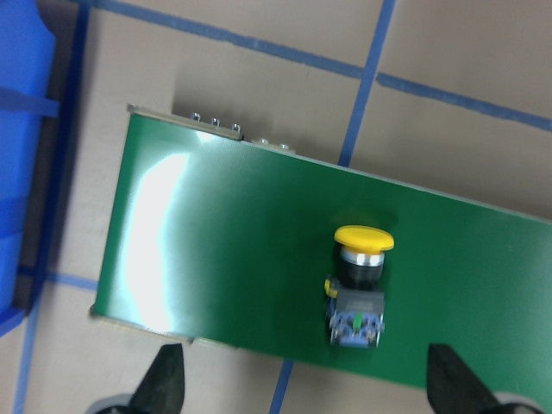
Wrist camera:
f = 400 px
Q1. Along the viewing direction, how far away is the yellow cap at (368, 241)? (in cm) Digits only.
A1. 27.8

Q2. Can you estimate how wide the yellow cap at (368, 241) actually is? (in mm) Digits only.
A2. 20

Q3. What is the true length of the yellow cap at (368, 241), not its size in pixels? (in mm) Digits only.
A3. 42

